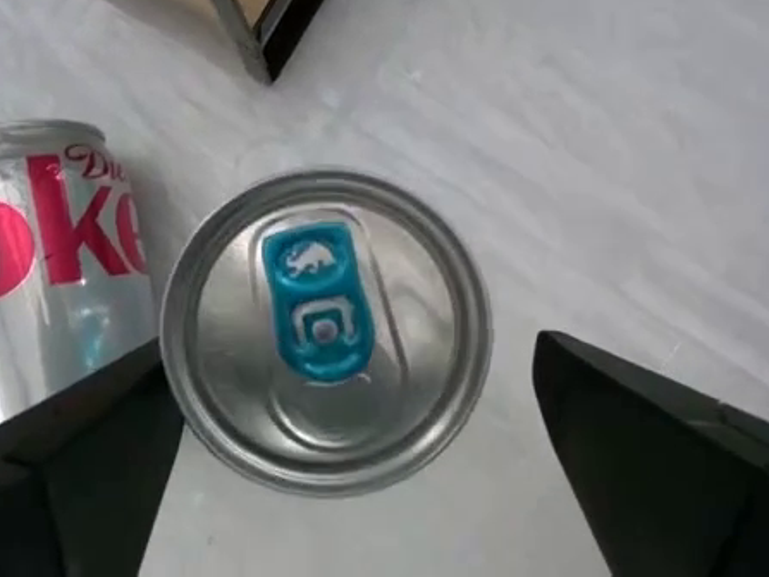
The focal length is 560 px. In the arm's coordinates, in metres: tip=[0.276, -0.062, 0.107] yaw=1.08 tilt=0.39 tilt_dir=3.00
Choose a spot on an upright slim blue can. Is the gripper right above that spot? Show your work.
Upright slim blue can: at (326, 329)
Going straight down, the gripper lands at: (369, 361)
Gap right in the picture ≈ -0.006 m
Gap up in the picture ≈ 0.009 m
Picture right, in the arm's axes = (cos(yaw), sin(yaw)) = (cos(1.08), sin(1.08)) = (0.471, 0.882)
Picture up, in the arm's axes = (-sin(yaw), cos(yaw)) = (-0.882, 0.471)
Move = gap right × picture right + gap up × picture up = -0.006 × (0.471, 0.882) + 0.009 × (-0.882, 0.471) = (-0.011, -0.001) m
Target = tip + move = (0.276, -0.062) + (-0.011, -0.001) = (0.265, -0.063) m
Length of the move = √((-0.011)² + (-0.001)²) = 0.011 m
Lined up (within 0.02 m)? 0.011 < 0.02, so yes
